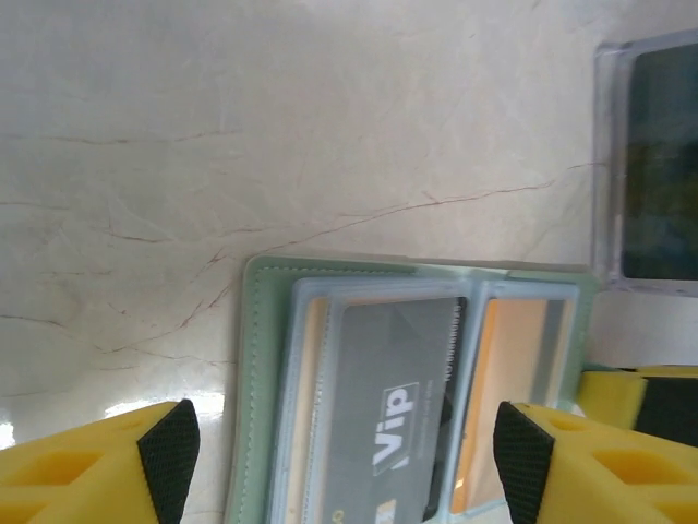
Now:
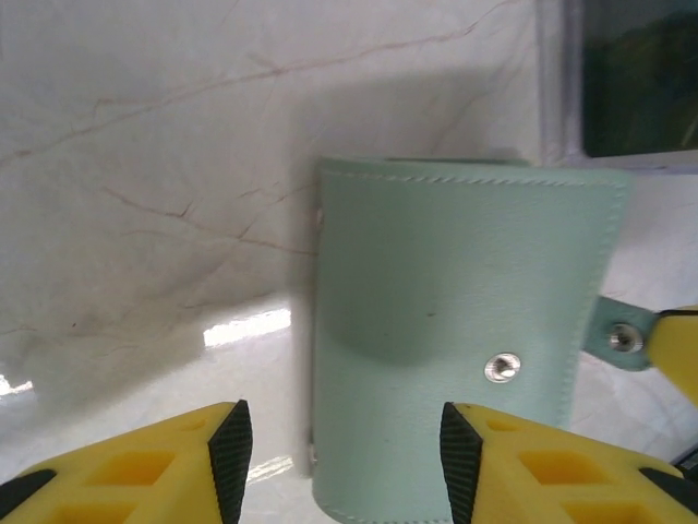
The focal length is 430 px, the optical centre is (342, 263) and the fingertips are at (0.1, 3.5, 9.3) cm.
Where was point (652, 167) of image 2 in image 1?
[673, 289]
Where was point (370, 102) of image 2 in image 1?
[487, 226]
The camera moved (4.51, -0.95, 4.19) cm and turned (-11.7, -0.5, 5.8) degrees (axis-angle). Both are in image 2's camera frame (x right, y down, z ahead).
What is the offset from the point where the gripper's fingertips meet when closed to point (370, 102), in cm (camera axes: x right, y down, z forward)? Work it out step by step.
In image 1: (487, 226)
Lens distortion: small
With the camera's turn undone = (487, 226) rotated by (11.7, 0.5, -5.8) degrees = (488, 119)
Disparity in x = 488 − 370 = 118 px
Pixels from centre = 488 − 342 = 146 px
Depth = (focal length × move right − pixels from centre × move ahead) ÷ disparity = (430 × 4.51 − 146 × 4.19) ÷ 118 = (1939.3 − 611.74) ÷ 118 = 1327.56 ÷ 118 = 11.3 cm
Right of the camera = (x − centre x) × depth ÷ focal length = (370 − 342) × 11.3 ÷ 430 = 0.7 cm
Down from the camera = (y − centre y) × depth ÷ focal length = (102 − 263) × 11.3 ÷ 430 = -4.2 cm
Offset = (right, down, depth) − fingertips = (0.7, -4.2, 11.3) − (0.1, 3.5, 9.3) = (0.6, -7.7, 2.0) cm
Is that point where the fingertips would close? no
